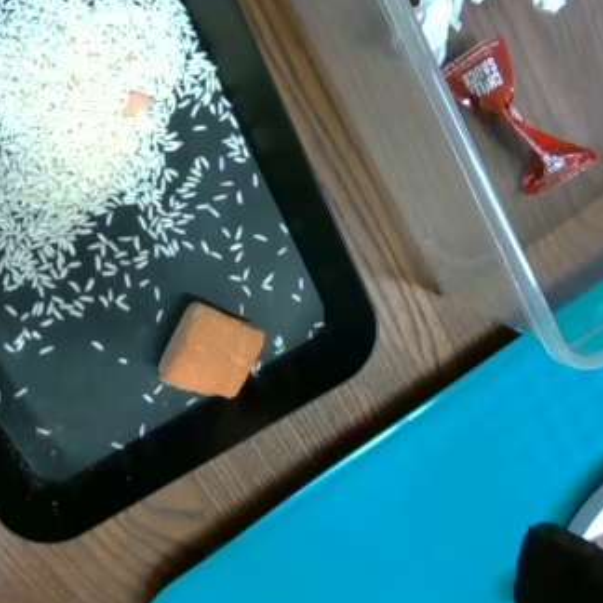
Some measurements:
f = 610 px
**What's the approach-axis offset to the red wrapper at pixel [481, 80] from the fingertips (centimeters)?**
~23.3 centimeters.

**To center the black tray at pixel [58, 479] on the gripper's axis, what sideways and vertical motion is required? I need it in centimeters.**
Left 8.5 centimeters, down 12.2 centimeters.

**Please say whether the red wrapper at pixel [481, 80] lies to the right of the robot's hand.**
Yes.

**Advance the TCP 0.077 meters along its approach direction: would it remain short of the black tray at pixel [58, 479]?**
Yes.

